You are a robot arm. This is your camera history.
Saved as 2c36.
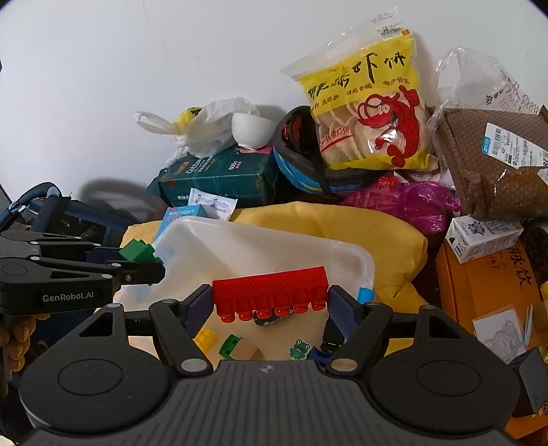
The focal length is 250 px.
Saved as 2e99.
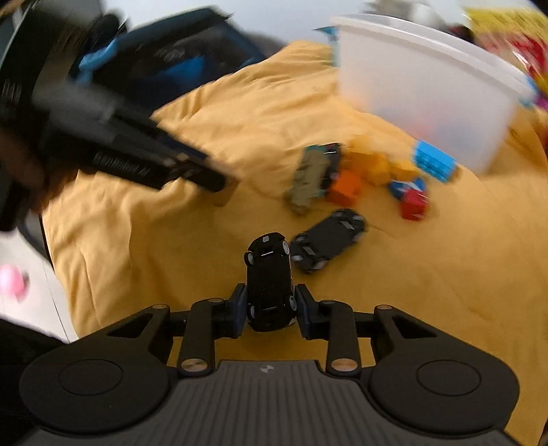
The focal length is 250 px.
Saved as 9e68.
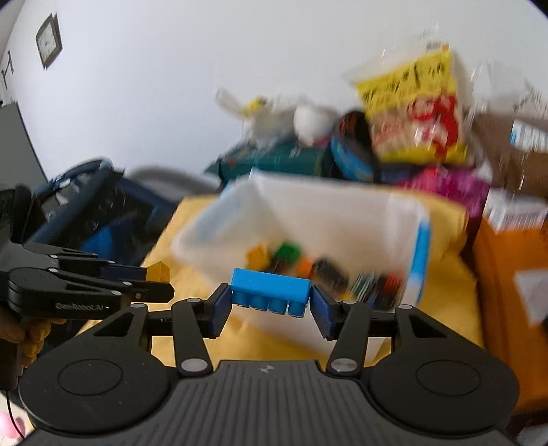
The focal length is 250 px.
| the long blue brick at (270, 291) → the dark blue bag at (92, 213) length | 67.9cm. |
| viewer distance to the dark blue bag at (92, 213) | 58.4cm. |
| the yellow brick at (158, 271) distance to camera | 23.0cm. |
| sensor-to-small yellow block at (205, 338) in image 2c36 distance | 34.6cm. |
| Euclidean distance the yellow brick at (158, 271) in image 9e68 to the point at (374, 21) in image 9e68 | 64.4cm. |
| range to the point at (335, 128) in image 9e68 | 54.5cm. |
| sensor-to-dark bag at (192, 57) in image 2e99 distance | 63.0cm. |
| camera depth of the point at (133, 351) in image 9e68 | 5.6cm. |
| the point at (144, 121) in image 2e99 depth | 17.9cm. |
